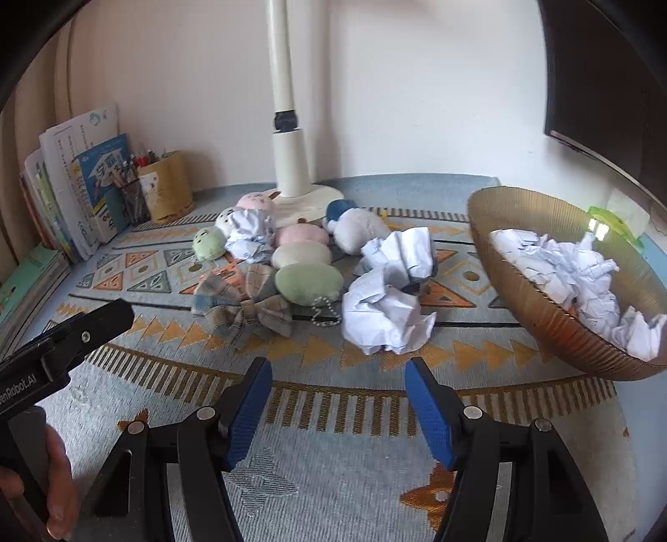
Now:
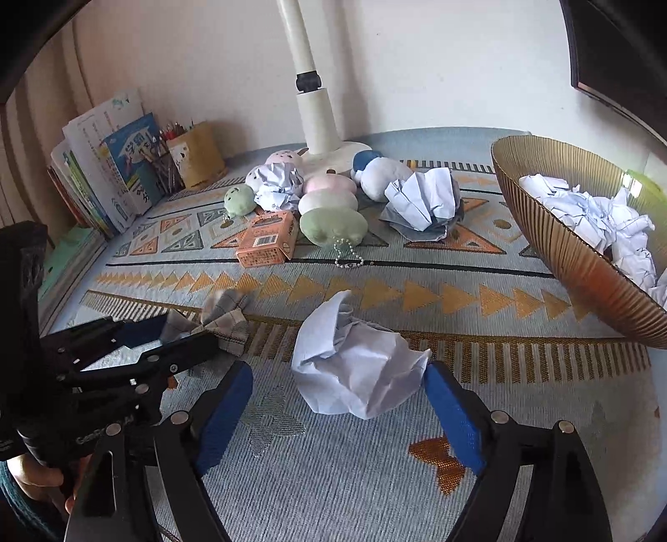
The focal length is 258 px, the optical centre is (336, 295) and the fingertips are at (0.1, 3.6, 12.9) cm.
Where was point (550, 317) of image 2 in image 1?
[519, 365]
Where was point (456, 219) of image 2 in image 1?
[430, 276]
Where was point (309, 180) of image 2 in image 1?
[282, 229]
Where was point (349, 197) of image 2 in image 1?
[324, 251]
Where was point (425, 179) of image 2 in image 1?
[403, 240]
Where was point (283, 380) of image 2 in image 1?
[269, 441]
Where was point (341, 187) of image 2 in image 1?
[315, 240]
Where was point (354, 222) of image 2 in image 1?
[332, 279]
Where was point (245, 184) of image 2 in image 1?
[215, 225]
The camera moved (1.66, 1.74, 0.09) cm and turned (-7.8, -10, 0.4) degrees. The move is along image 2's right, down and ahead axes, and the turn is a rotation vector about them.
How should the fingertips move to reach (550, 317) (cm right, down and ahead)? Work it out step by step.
Match in image 1: (519, 365)
Lens distortion: too large to triangulate
Estimated depth ~ 13.0 cm
Right of the camera ~ 14.6 cm
Down from the camera ~ 1.5 cm
From the fingertips = (right, down, depth) - fingertips = (14.6, 1.5, 13.0) - (0.1, 3.6, 12.9) = (14.5, -2.1, 0.1) cm
Between the fingers? no
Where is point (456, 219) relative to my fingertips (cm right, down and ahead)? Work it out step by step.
Match in image 1: (430, 276)
Lens distortion: too large to triangulate
Estimated depth ~ 17.9 cm
Right of the camera ~ 9.4 cm
Down from the camera ~ -5.9 cm
From the fingertips = (right, down, depth) - fingertips = (9.4, -5.9, 17.9) - (0.1, 3.6, 12.9) = (9.3, -9.5, 5.0) cm
Between the fingers? no
